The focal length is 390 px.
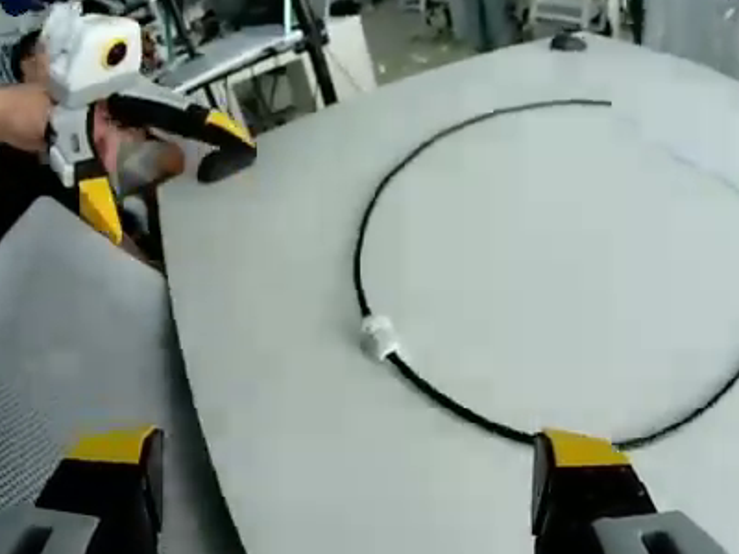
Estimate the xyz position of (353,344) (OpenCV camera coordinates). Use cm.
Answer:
(-1.0, 4.6, 26.3)

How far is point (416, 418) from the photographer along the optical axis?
21.6cm

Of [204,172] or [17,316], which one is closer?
[17,316]

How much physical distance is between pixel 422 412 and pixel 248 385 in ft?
0.39

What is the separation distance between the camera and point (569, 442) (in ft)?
0.30

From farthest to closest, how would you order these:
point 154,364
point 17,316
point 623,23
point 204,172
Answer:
point 623,23, point 204,172, point 154,364, point 17,316

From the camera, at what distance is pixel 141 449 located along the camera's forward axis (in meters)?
0.08

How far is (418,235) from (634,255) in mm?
185

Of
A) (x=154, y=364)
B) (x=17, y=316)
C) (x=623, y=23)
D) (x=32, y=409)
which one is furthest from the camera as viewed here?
(x=623, y=23)

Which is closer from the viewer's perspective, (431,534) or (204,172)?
(431,534)

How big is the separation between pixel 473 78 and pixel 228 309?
52.6cm

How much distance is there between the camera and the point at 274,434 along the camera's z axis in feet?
0.73

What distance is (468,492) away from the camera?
17.9 cm

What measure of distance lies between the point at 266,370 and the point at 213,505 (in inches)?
4.01

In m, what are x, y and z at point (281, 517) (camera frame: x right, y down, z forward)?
(-0.045, 0.135, 0.184)

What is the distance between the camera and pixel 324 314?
285mm

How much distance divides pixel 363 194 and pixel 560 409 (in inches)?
10.68

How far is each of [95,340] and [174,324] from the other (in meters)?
0.10

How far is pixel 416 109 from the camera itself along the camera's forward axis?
508 millimetres

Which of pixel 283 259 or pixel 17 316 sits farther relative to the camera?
pixel 283 259

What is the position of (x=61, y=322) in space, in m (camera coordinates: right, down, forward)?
(-0.229, 0.040, 0.226)

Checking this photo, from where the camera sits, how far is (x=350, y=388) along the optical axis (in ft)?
0.78

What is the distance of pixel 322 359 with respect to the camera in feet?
0.85
